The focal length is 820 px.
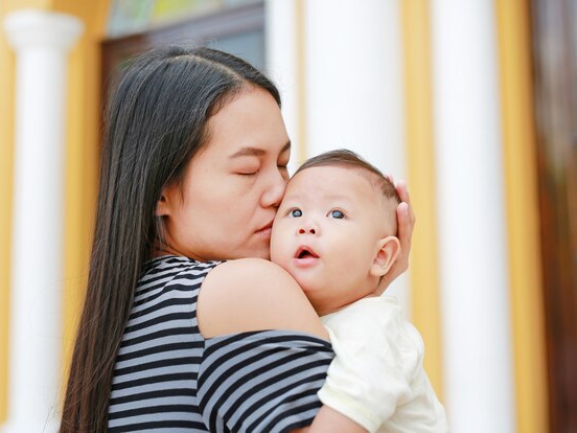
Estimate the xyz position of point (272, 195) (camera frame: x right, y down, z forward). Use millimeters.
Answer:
(-26, -34, 1297)

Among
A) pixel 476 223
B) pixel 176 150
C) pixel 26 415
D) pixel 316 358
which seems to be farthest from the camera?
pixel 26 415

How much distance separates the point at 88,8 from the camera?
4.69 metres

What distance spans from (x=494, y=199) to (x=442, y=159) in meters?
0.25

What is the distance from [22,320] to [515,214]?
101 inches

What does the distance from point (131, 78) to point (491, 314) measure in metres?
2.02

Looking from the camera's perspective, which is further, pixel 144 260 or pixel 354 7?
pixel 354 7

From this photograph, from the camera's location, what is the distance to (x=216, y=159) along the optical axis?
1.23m

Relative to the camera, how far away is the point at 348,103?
10.0ft

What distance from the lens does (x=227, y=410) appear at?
3.39 ft

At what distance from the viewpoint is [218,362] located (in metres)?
1.05

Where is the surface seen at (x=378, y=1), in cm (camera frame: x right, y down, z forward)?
(35, -83, 317)

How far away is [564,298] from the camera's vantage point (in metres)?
3.20

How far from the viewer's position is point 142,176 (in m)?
1.24

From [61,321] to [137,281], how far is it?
3257 millimetres

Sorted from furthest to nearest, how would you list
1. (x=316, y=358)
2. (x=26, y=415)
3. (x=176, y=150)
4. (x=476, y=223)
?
(x=26, y=415)
(x=476, y=223)
(x=176, y=150)
(x=316, y=358)

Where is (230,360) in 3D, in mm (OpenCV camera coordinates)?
(-74, 183, 1041)

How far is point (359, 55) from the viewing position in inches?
122

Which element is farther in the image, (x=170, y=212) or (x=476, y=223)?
(x=476, y=223)

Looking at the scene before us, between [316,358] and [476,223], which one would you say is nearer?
[316,358]

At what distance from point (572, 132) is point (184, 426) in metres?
2.56

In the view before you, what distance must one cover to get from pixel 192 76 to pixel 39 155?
3.37 meters

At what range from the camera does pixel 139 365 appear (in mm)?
1135
